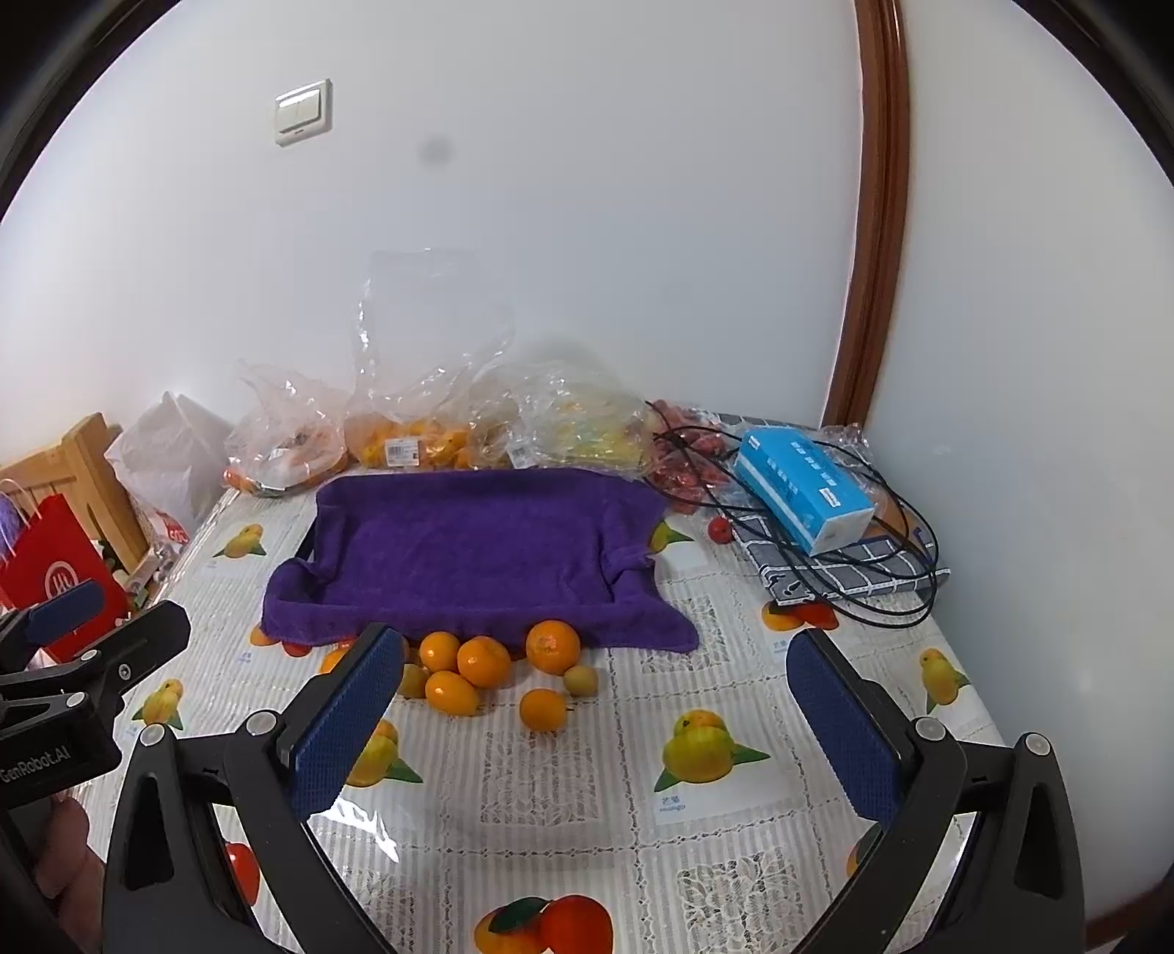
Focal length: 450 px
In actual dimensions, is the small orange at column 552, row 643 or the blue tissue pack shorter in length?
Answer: the small orange
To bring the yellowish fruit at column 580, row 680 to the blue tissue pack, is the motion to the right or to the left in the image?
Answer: right
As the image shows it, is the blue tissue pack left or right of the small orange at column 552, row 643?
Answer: right
